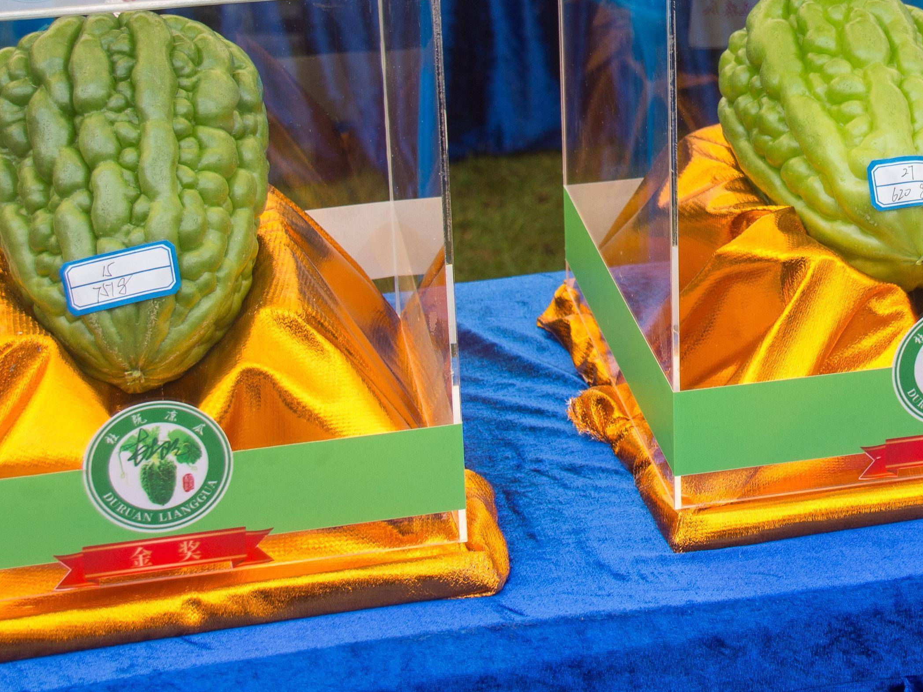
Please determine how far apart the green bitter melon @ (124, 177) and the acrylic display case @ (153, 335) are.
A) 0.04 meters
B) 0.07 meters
B
